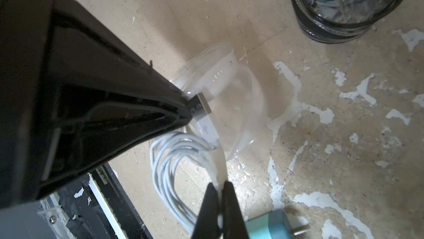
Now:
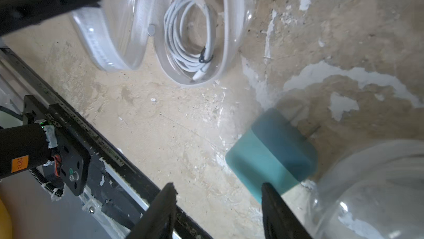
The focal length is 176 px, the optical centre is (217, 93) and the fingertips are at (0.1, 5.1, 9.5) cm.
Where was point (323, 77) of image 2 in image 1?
[325, 205]
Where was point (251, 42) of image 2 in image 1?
[282, 152]
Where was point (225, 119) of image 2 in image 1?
[238, 198]
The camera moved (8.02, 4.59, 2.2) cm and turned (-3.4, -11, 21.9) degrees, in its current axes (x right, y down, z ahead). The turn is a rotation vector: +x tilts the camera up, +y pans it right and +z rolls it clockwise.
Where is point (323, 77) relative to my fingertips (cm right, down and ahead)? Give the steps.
Same point in image 1: (325, 205)
Lens distortion: small
Corrected for the turn = (325, 205) rotated by (3.4, 11, -21.9) degrees = (413, 148)
Shift in x = 413 − 323 = 90 px
Pixels from centre = 413 − 217 = 196 px
Depth = (focal length × move right − pixels from centre × move ahead) / shift = (176 × 8.02 − 196 × 2.2) / 90 = (1411.52 − 431.2) / 90 = 980.32 / 90 = 10.9 cm
Right of the camera = (x − centre x) × depth / focal length = (323 − 217) × 10.9 / 176 = 6.6 cm
Down from the camera = (y − centre y) × depth / focal length = (77 − 93) × 10.9 / 176 = -1.0 cm
Offset = (right, down, depth) − fingertips = (6.6, -1.0, 10.9) − (0.1, 5.1, 9.5) = (6.5, -6.1, 1.4) cm
Between the fingers? no
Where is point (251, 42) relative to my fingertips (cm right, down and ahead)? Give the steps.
Same point in image 1: (282, 152)
Lens distortion: small
Corrected for the turn = (282, 152) rotated by (3.4, 11, -21.9) degrees = (340, 109)
Shift in x = 340 − 251 = 89 px
Pixels from centre = 340 − 217 = 123 px
Depth = (focal length × move right − pixels from centre × move ahead) / shift = (176 × 8.02 − 123 × 2.2) / 89 = (1411.52 − 270.6) / 89 = 1140.92 / 89 = 12.8 cm
Right of the camera ≈ 2.5 cm
Down from the camera ≈ -3.4 cm
Offset = (right, down, depth) − fingertips = (2.5, -3.4, 12.8) − (0.1, 5.1, 9.5) = (2.4, -8.5, 3.3) cm
Between the fingers? no
